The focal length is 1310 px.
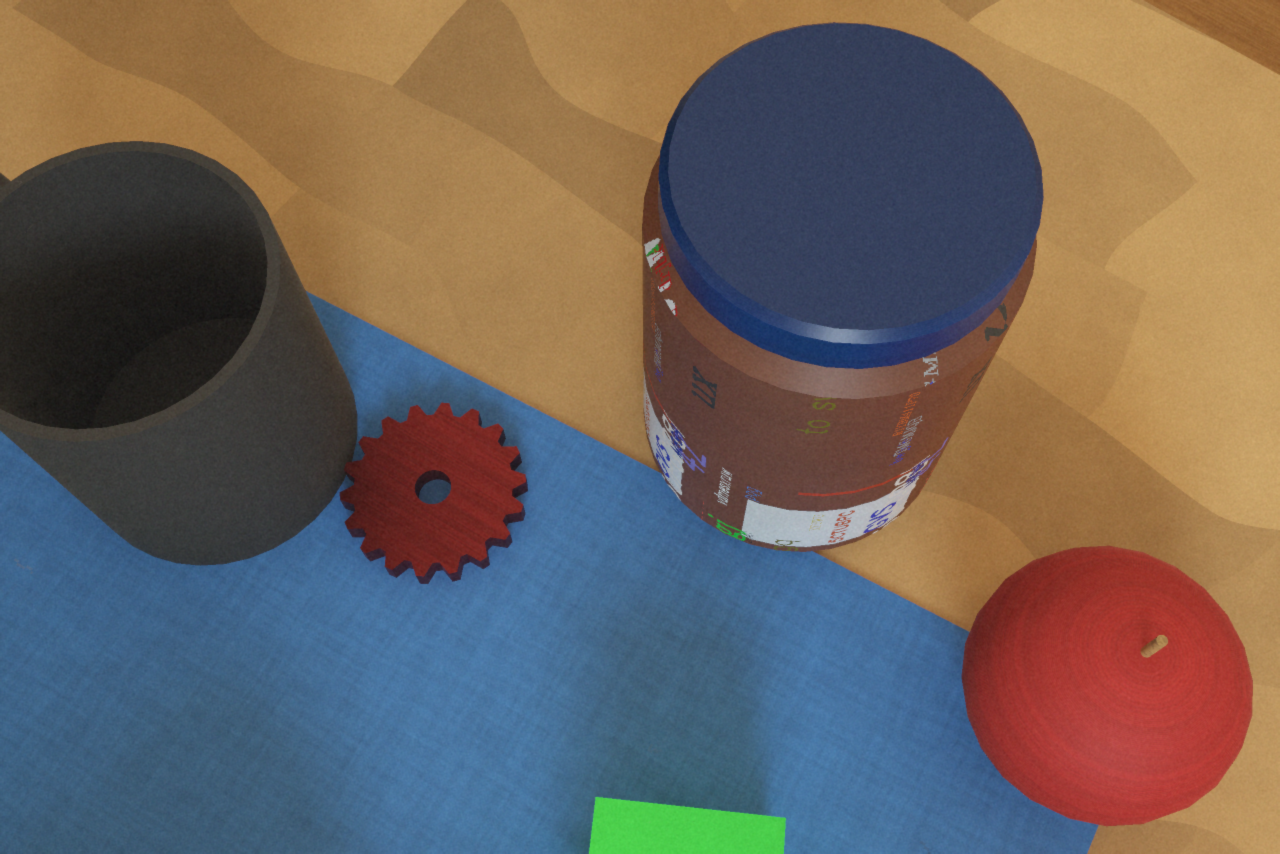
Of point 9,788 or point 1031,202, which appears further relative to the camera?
point 9,788

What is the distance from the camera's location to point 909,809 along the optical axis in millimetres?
341

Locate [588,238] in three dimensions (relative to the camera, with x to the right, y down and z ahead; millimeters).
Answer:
(-16, -60, 413)

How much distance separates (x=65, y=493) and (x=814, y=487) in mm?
217

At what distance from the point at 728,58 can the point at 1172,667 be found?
0.17m

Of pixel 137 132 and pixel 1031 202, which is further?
pixel 137 132

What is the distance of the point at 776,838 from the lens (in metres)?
0.30

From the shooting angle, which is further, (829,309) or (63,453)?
(63,453)

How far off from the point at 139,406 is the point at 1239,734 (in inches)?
12.09

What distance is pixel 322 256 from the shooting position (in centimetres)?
41.1

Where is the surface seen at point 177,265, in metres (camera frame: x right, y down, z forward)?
(-0.130, -0.045, 0.367)

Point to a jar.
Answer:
(828,277)

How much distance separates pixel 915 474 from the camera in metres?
0.33

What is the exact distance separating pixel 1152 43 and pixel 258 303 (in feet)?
1.01

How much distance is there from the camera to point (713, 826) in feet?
0.98

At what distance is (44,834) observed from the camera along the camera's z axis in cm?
34.0

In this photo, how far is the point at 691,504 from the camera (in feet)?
1.20

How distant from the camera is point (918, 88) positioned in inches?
10.98
